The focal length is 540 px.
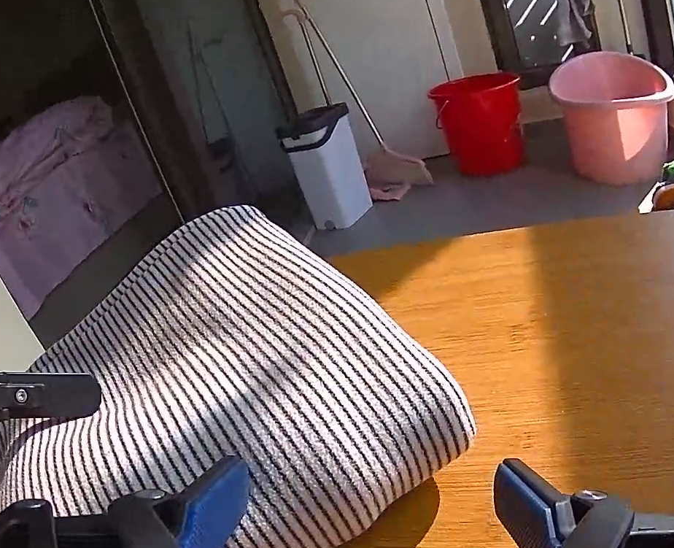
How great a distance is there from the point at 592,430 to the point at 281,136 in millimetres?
1680

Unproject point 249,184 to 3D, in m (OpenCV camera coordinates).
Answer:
(-0.356, -0.367, 2.185)

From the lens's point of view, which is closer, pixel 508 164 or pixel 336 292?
pixel 336 292

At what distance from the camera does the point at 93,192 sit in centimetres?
181.2

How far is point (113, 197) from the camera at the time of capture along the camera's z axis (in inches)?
75.48

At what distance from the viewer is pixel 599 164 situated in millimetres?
1536

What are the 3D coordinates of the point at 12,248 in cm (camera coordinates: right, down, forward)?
(-98.2, -10.4, 143.0)

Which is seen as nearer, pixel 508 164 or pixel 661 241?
pixel 661 241

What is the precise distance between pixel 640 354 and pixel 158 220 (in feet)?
7.129

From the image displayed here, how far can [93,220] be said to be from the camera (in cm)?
180.7

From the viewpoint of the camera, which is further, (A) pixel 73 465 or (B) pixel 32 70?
(B) pixel 32 70

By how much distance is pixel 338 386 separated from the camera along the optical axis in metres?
0.180

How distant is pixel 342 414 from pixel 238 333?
0.190ft

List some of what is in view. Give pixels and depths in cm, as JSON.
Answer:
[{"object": "white bin", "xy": [325, 166], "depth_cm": 174.1}, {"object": "red bucket", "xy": [480, 126], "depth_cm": 180.1}, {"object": "pink tub", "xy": [611, 115], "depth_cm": 141.0}]

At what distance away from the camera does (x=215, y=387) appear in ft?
0.627

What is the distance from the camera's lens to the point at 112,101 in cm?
190.5

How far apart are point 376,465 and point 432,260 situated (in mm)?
200

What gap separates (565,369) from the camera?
22.3 cm
